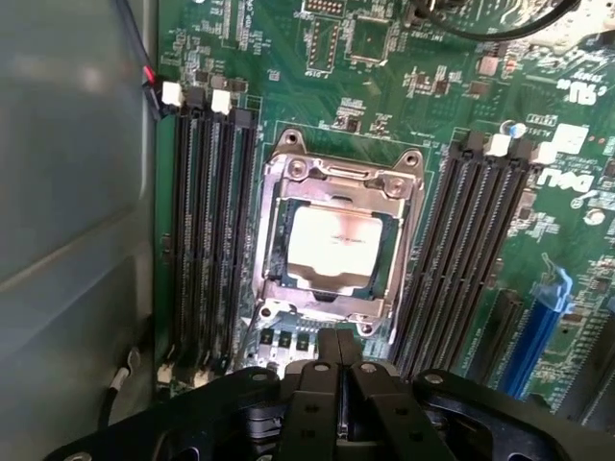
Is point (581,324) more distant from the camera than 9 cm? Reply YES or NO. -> YES
